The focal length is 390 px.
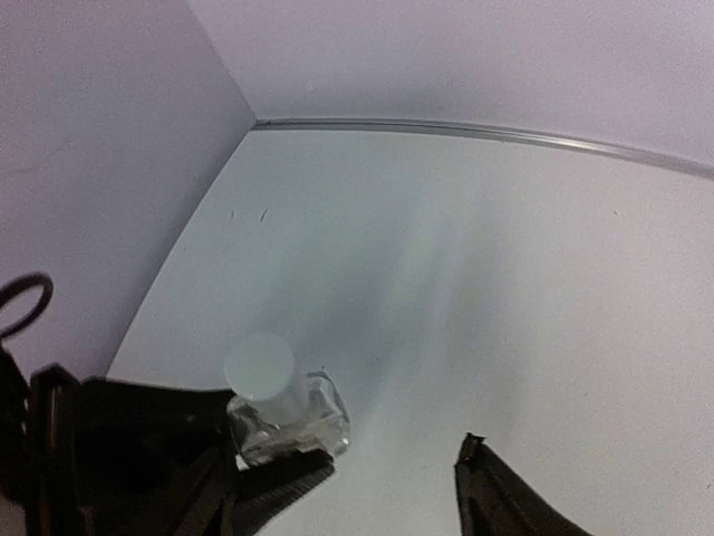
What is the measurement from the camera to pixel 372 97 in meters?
0.591

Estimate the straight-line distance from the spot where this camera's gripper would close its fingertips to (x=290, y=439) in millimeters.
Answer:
22

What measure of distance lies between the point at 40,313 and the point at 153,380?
0.635ft

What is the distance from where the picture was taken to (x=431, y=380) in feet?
1.227

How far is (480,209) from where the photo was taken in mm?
458

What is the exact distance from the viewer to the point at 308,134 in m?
0.638

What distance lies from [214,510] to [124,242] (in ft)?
1.885

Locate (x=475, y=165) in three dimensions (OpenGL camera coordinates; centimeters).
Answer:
(17.4, 14.1, -49.5)

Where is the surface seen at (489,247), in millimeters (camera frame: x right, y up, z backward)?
(164, 25, -428)

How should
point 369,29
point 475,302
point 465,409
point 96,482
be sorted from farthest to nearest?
point 369,29 → point 475,302 → point 465,409 → point 96,482

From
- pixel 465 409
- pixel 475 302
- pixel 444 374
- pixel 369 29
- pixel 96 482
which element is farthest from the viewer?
pixel 369 29

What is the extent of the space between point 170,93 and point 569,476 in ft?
2.466

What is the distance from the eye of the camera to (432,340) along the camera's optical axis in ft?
1.296

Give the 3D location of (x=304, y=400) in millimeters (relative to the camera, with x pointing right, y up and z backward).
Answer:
(-12, -35, -98)

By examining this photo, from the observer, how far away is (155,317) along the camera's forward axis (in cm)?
53.4

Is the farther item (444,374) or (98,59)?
(98,59)

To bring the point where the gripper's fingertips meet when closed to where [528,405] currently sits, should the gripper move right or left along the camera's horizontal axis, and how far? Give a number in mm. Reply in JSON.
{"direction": "right", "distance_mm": 172}

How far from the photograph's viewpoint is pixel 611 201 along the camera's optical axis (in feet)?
1.325

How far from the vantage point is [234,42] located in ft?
1.907

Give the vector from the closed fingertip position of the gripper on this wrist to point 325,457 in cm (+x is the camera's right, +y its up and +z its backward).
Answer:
(-1.0, -0.8, -1.7)

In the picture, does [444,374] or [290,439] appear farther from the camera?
[444,374]

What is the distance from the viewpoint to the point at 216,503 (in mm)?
68

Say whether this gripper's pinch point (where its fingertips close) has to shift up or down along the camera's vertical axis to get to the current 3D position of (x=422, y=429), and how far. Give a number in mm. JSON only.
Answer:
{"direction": "down", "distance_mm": 106}

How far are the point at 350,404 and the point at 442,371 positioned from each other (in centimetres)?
10.1

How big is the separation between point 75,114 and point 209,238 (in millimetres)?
287

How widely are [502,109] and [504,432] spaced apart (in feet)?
1.442

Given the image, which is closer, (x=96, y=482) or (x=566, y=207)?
(x=96, y=482)
